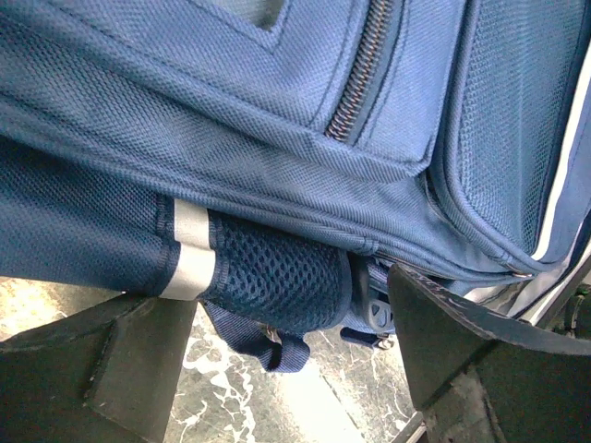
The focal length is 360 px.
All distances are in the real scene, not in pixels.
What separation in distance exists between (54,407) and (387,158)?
0.097 metres

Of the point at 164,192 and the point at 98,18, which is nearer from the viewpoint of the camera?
the point at 98,18

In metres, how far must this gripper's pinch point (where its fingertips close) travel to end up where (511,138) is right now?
0.114

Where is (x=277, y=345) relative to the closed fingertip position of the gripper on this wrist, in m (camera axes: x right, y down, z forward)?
(-0.010, 0.053, 0.065)

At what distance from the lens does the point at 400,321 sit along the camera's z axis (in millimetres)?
128

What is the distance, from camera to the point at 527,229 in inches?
7.06

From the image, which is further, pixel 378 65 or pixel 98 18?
pixel 378 65

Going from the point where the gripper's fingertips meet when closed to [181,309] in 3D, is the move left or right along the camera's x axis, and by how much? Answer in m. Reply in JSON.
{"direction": "left", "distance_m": 0.037}

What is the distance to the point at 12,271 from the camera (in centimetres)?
8.6

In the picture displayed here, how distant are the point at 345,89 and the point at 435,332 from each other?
0.069m

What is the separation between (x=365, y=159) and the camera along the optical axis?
10.2cm

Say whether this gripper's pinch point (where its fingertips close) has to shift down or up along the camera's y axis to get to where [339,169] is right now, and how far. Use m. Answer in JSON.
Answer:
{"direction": "up", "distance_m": 0.035}

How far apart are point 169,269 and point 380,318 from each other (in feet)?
0.311

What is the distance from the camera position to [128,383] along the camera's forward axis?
0.085 metres

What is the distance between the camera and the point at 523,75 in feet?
0.536

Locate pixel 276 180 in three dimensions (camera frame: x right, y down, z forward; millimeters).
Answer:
(-6, -13, 106)

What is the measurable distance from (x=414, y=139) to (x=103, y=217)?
9.0cm

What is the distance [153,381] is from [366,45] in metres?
0.108

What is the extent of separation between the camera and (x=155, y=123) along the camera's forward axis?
8.3 cm

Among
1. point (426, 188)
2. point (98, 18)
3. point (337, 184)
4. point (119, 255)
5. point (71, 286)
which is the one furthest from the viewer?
point (71, 286)

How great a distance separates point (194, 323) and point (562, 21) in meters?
0.254

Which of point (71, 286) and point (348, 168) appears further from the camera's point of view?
point (71, 286)

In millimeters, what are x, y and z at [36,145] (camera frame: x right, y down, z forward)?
(-57, -17, 78)

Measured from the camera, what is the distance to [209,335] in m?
0.213

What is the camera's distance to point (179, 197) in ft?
0.316

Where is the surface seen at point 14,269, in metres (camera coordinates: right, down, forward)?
(-0.068, 0.011, 0.086)

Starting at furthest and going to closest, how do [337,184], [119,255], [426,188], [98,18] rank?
[426,188]
[337,184]
[119,255]
[98,18]
